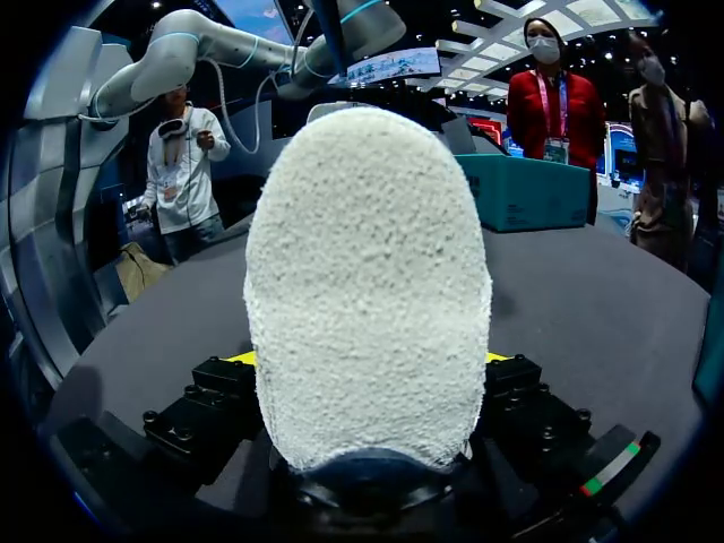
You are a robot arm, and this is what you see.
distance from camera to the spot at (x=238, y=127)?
That's 211.2 cm.
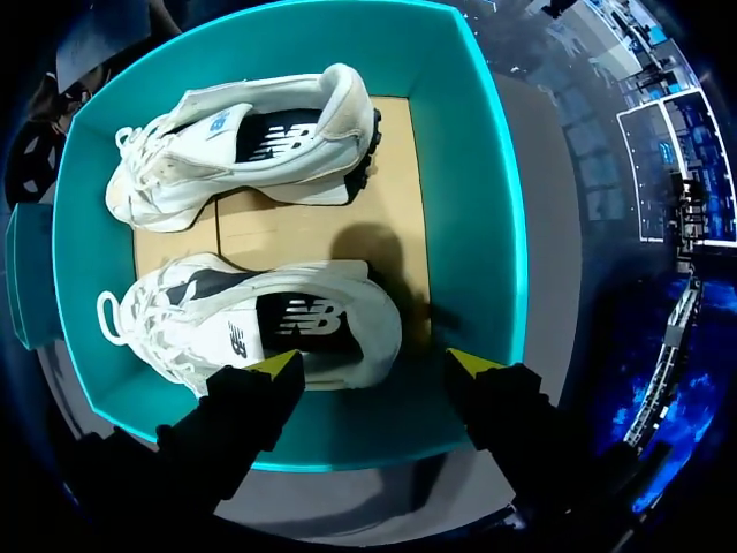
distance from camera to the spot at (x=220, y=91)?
That's 10.7 cm.
